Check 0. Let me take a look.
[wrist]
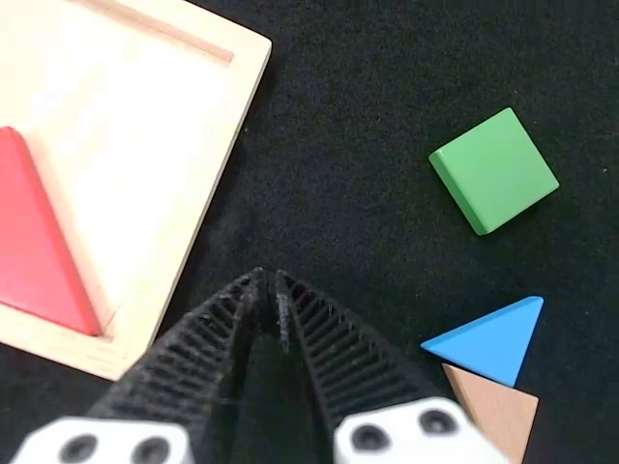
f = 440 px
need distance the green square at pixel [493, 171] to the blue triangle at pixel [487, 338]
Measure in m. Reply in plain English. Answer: Straight line: 0.060 m.
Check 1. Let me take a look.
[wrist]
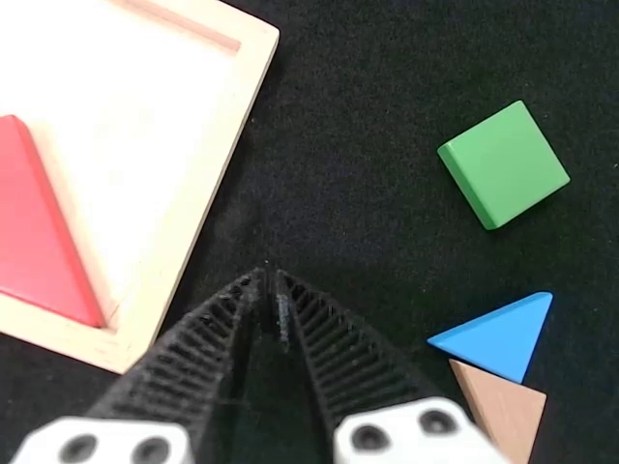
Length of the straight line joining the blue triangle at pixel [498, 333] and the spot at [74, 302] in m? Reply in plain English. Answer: Roughly 0.138 m in a straight line.
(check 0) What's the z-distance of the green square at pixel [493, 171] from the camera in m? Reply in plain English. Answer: About 0.162 m from the camera.
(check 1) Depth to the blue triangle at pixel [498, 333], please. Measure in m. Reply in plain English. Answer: Estimated at 0.153 m.
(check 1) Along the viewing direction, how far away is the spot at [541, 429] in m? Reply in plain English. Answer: Somewhere near 0.158 m.
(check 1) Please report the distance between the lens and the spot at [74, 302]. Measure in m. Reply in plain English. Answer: 0.132 m from the camera.
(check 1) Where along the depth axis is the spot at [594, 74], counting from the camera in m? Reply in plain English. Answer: About 0.182 m from the camera.
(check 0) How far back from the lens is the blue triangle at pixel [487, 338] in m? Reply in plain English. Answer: It's 0.155 m away.
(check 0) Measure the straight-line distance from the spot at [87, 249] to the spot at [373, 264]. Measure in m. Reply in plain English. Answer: Looks like 0.097 m.
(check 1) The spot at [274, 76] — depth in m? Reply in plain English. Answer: Estimated at 0.159 m.
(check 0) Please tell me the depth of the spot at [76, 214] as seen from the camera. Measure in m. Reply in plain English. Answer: I'd estimate 0.144 m.
